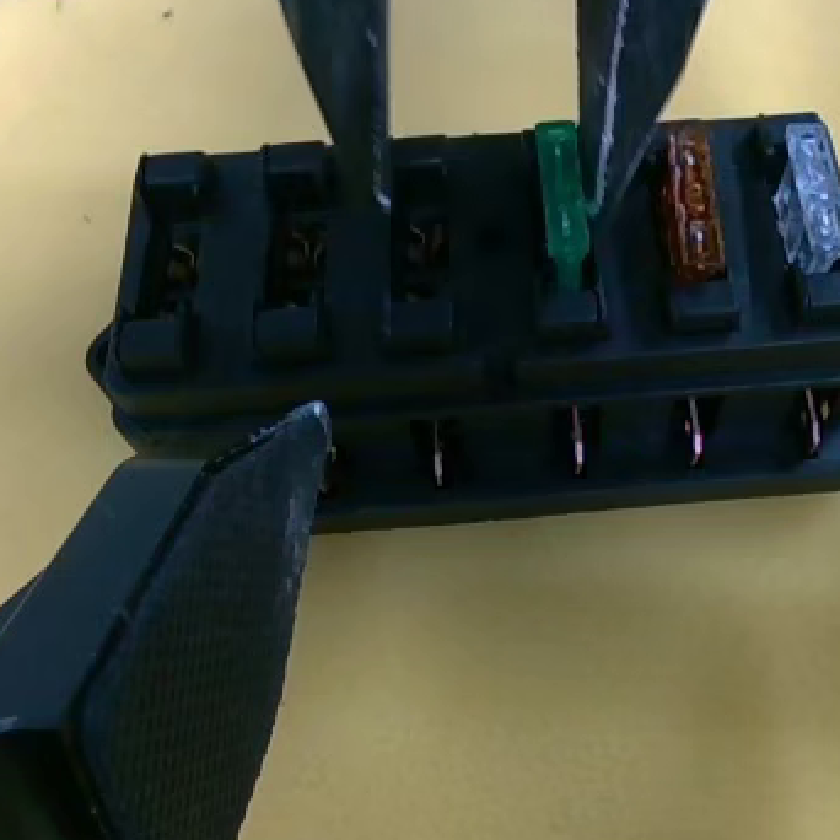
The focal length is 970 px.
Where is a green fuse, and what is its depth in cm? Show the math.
Pixel: (566, 212)
Edge pixels: (556, 125), (572, 291)
Size in pixels = √((572 − 556)² + (291 − 125)²) = 167 px
True size ≈ 2.1 cm
Depth = focal length × true size / size in pixels = 970 × 2.1 / 167 = 12.2 cm
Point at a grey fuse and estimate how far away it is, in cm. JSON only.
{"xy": [816, 212], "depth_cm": 11.4}
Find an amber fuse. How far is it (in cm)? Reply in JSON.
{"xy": [691, 212], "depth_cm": 11.3}
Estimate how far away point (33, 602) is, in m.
0.06
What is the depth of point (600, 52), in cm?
9.9
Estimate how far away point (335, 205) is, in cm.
12.3
